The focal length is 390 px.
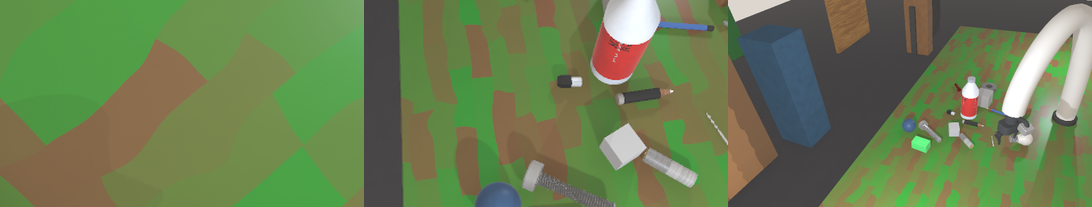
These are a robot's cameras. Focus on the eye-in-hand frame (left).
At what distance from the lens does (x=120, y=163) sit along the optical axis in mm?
179

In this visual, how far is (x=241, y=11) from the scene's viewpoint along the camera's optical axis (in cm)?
17.4

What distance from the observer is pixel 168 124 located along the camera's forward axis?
178mm

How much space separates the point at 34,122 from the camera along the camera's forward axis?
17.4 centimetres

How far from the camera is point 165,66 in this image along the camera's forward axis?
6.88 inches

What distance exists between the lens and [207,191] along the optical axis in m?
0.185

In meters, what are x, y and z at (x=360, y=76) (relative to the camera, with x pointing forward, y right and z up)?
(0.182, 0.081, 0.012)

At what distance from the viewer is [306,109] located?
0.599 ft

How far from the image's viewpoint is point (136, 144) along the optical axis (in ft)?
0.586

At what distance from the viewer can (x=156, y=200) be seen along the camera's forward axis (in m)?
0.183
